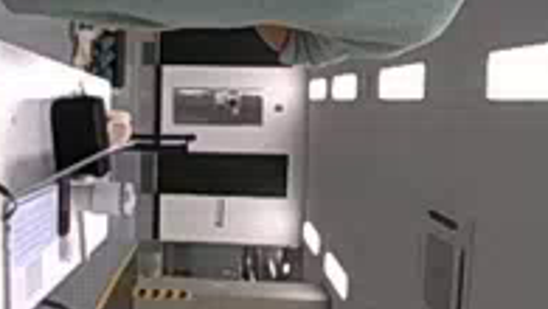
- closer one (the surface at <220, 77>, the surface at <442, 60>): the surface at <442, 60>
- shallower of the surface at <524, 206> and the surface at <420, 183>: the surface at <524, 206>
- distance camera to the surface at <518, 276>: 3.53 m
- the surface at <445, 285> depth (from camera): 4.48 m
